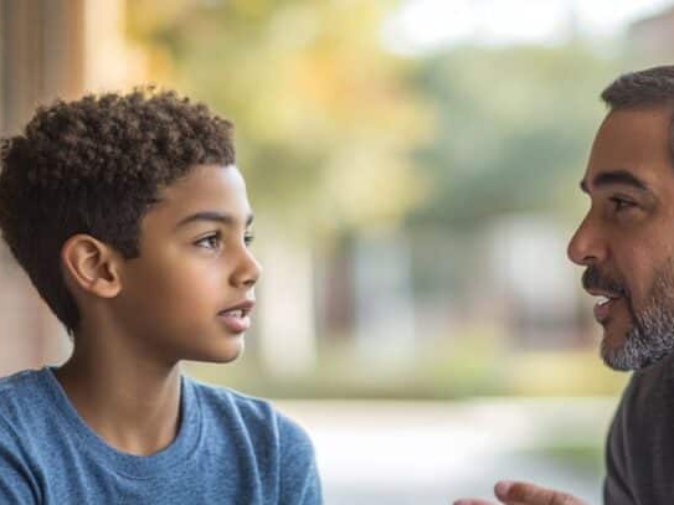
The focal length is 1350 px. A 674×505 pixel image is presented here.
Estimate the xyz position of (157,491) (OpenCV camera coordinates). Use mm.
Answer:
(-231, 309, 1766)

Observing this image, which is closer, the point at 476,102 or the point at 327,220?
the point at 327,220

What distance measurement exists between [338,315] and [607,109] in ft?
56.5

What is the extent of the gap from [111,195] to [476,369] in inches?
505

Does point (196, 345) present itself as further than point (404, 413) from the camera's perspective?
No

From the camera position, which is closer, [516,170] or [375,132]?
[375,132]

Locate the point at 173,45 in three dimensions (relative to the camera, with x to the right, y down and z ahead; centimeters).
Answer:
(-117, -149, 985)

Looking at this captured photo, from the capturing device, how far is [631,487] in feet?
6.56

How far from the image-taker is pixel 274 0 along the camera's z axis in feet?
31.6

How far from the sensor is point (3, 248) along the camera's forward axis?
14.4 feet

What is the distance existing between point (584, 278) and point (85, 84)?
430 centimetres

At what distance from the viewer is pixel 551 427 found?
11.7 metres

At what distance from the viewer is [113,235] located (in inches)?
70.5

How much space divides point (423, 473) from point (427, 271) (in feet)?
31.2

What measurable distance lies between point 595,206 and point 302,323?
50.3 feet

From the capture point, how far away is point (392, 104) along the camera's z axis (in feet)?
38.6

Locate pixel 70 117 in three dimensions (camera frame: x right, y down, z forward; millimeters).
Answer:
(-352, -179, 1826)

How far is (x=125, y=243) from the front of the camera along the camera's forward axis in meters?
1.79

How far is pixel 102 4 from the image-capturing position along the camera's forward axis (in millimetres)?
6639

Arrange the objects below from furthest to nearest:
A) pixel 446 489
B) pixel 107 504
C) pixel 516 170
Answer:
pixel 516 170 > pixel 446 489 > pixel 107 504

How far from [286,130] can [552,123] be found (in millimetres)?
6293

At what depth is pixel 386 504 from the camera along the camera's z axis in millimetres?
8208

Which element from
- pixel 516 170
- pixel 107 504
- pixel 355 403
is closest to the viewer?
pixel 107 504
